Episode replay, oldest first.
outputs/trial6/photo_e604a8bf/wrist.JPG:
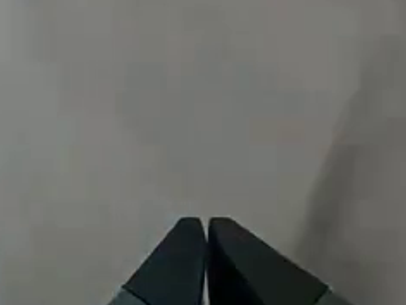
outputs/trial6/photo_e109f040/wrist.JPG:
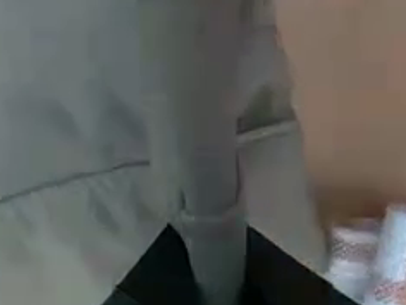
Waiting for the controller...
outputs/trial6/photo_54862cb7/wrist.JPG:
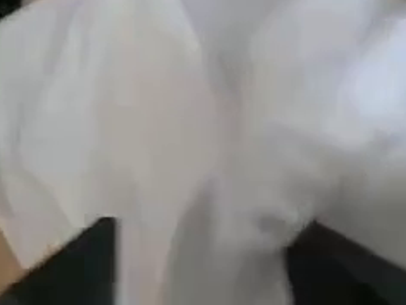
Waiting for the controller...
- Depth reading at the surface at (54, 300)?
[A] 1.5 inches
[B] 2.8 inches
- [B] 2.8 inches
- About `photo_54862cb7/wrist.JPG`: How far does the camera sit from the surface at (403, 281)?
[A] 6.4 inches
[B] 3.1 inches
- [B] 3.1 inches
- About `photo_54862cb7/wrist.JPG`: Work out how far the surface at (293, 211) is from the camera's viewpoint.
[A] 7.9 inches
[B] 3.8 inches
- [B] 3.8 inches
